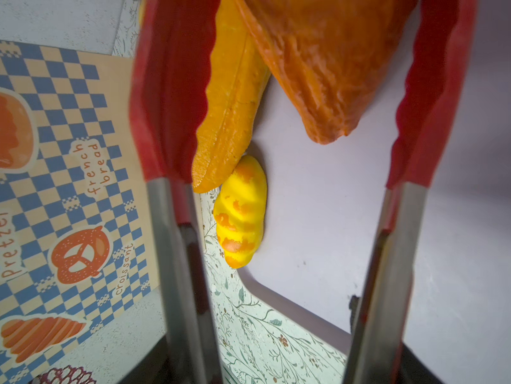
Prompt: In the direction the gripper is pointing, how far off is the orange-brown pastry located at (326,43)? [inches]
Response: Around 1.7 in

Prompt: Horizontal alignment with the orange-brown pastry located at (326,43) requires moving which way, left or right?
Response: Right

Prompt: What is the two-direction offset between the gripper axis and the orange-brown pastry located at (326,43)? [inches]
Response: 0.8 in to the right, 3.8 in up

